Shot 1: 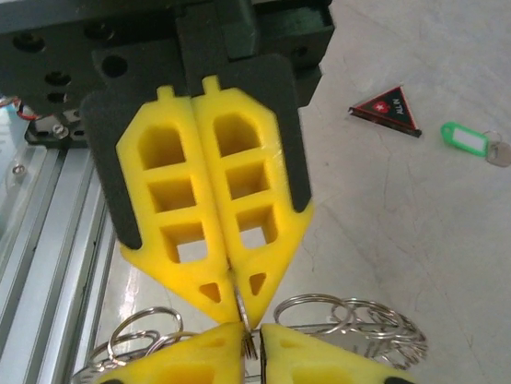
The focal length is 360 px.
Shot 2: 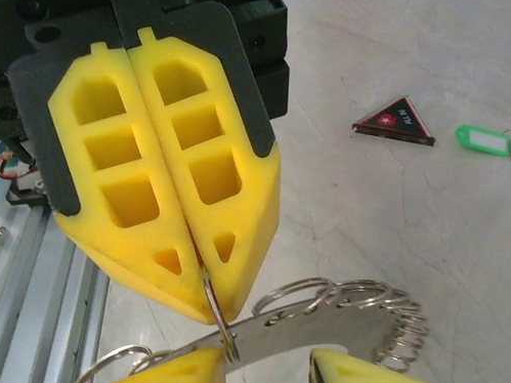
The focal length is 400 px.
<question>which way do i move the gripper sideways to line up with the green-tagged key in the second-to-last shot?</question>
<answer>Right.</answer>
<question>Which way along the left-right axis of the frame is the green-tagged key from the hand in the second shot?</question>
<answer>Right.</answer>
